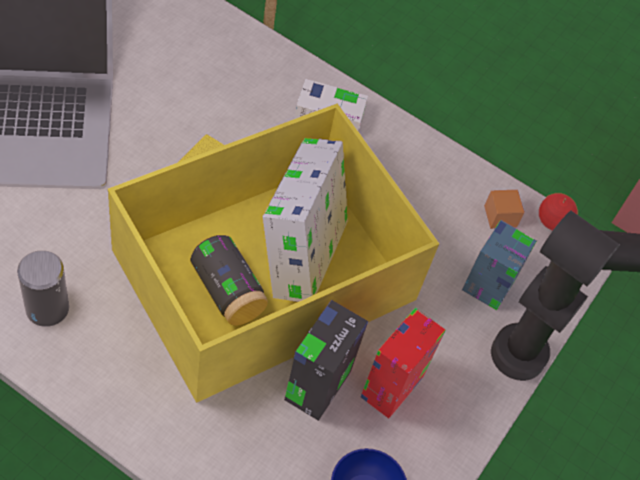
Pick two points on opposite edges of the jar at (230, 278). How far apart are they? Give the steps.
Actual size ≈ 7.4 cm
Edges: (208, 292), (249, 267)
Size in pixels = √((249 − 208)² + (292 − 267)²) = 48 px
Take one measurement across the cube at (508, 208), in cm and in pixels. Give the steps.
Actual size ≈ 6.4 cm
Edges: (485, 209), (522, 208)
Size in pixels = √((522 − 485)² + (209 − 208)²) = 37 px
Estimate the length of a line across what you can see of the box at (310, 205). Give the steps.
Actual size ≈ 26.2 cm
Edges: (273, 294), (338, 141)
Size in pixels = √((338 − 273)² + (294 − 141)²) = 166 px
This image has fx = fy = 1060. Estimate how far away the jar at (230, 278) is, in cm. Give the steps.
Depth = focal length × actual size ÷ size in pixels = 1060 × 7.4 ÷ 48 = 163.4 cm
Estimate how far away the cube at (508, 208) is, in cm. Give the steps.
Depth = focal length × actual size ÷ size in pixels = 1060 × 6.4 ÷ 37 = 183.4 cm
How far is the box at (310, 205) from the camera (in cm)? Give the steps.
Depth = focal length × actual size ÷ size in pixels = 1060 × 26.2 ÷ 166 = 167.3 cm
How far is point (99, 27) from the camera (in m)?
1.83
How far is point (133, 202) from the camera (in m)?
1.62
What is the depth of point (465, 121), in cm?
302.1
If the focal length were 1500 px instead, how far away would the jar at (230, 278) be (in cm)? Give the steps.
Depth = focal length × actual size ÷ size in pixels = 1500 × 7.4 ÷ 48 = 231.2 cm
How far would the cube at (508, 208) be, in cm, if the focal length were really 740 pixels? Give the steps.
Depth = focal length × actual size ÷ size in pixels = 740 × 6.4 ÷ 37 = 128.0 cm
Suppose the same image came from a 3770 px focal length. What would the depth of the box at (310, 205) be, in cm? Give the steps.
Depth = focal length × actual size ÷ size in pixels = 3770 × 26.2 ÷ 166 = 595.0 cm
